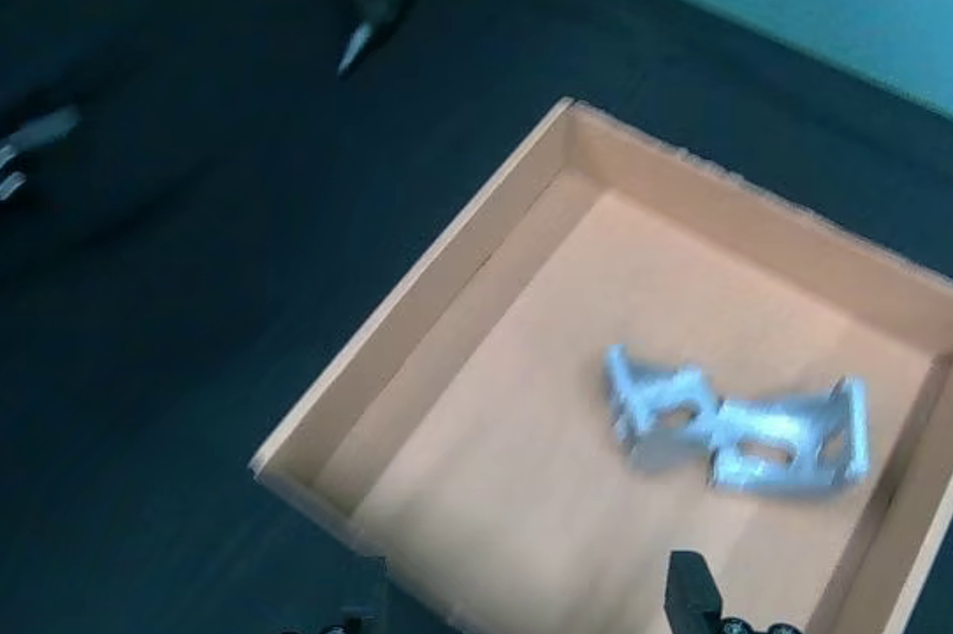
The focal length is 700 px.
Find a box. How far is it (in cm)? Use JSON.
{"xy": [451, 445], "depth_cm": 27.6}
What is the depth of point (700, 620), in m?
0.142
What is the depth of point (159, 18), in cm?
39.2
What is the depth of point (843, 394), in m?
0.240
